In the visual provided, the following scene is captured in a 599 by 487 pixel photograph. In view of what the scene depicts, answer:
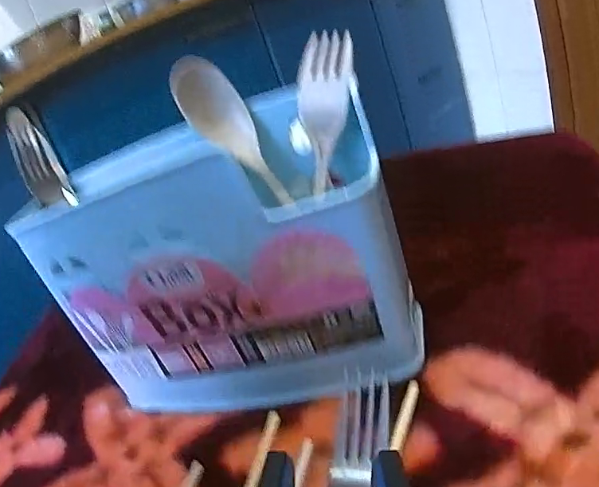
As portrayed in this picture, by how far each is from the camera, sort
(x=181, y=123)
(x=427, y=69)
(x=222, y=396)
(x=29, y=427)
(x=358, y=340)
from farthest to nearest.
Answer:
(x=427, y=69)
(x=181, y=123)
(x=29, y=427)
(x=222, y=396)
(x=358, y=340)

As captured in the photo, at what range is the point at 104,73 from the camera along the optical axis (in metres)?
0.71

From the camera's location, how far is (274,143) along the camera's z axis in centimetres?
24.8

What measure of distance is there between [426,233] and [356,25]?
938 mm

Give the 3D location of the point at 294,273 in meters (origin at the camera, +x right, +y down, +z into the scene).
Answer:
(-0.002, 0.013, 0.214)

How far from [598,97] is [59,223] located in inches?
59.16

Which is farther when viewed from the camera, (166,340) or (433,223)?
(433,223)

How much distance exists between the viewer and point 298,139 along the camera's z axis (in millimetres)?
245

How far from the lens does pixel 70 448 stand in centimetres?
27.3

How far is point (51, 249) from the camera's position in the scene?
0.23 meters

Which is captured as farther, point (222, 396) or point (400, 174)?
point (400, 174)

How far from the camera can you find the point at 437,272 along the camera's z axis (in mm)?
307

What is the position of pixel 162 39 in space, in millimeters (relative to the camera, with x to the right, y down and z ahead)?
(-236, -361, 774)

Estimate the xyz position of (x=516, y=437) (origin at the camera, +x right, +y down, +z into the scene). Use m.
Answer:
(0.093, 0.080, 0.182)

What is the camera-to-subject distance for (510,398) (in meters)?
0.20

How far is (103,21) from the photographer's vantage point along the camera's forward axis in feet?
3.69

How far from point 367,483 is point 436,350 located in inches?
3.53

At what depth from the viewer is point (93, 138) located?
0.72m

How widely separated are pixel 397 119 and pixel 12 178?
969 mm

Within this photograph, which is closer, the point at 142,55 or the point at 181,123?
the point at 142,55

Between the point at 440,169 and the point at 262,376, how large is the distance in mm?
276

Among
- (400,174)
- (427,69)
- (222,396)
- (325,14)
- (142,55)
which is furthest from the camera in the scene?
(427,69)

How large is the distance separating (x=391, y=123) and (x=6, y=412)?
1.15 m
